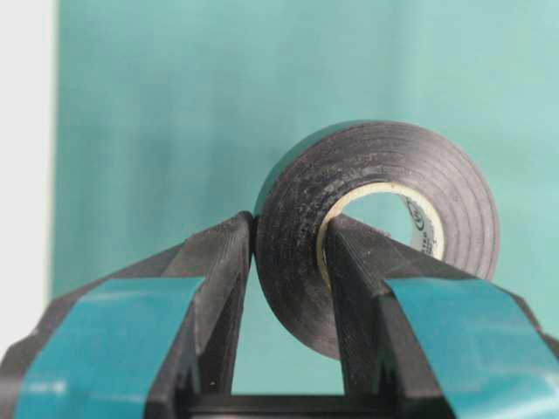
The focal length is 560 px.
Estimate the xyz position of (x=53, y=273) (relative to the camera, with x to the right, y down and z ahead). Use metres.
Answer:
(-0.089, 0.028, 0.228)

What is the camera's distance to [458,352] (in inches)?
2.91

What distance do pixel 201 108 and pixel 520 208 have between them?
0.487 feet

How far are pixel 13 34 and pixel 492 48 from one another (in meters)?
0.20

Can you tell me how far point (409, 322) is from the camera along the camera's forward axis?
8.2 cm

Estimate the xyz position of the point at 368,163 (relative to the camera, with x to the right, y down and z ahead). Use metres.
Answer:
(0.024, -0.011, 0.139)

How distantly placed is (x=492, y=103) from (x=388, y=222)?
0.07 m

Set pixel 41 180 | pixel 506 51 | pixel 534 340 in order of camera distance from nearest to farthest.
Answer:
pixel 534 340
pixel 41 180
pixel 506 51

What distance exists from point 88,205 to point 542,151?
20.0 cm

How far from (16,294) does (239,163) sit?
0.11m

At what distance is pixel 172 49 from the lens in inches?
8.95

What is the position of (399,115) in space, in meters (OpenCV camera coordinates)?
(0.056, -0.039, 0.240)

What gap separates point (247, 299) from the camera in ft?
0.79

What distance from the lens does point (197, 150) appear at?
0.23 metres

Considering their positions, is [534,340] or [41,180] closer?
[534,340]

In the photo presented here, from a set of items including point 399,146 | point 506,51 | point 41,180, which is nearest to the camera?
point 399,146

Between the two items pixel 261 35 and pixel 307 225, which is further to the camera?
pixel 261 35

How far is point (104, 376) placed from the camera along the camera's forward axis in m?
0.07

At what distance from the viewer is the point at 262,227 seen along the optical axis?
14.1 centimetres

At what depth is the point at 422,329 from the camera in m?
0.08

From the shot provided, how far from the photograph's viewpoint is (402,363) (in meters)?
0.07

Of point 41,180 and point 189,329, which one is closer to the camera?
point 189,329

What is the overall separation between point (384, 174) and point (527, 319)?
0.06 metres
